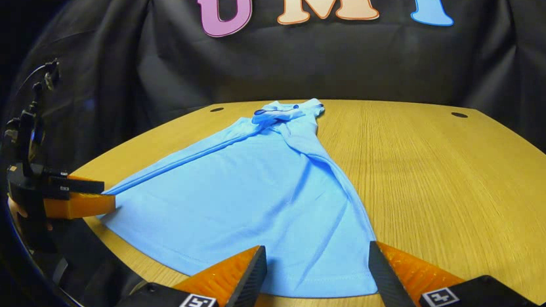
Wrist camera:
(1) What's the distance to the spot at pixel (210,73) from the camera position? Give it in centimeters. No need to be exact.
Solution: 82 cm
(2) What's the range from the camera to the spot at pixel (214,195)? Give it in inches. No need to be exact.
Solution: 10 in
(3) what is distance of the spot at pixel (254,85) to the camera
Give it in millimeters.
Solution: 804 mm
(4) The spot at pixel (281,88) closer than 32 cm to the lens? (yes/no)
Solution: no
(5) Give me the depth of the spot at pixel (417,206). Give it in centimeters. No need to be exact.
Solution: 18 cm
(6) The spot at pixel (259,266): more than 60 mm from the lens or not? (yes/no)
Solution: yes
